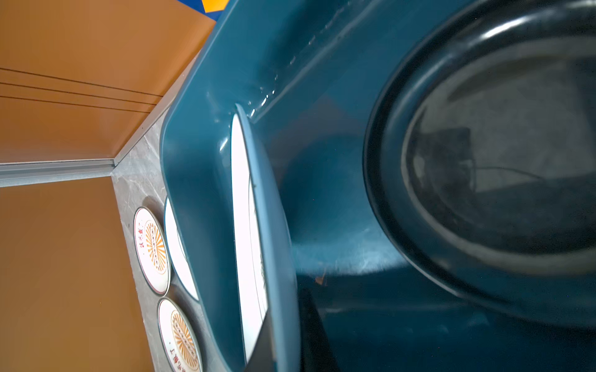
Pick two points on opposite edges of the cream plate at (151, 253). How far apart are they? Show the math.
True span ≈ 17.9 cm
Opposite edges: (141, 207), (162, 294)
Span in pixels = sqrt((162 - 141)^2 + (294 - 207)^2) = 89 px
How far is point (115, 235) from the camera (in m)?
0.617
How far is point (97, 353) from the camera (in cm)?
54.8
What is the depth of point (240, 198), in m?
0.195
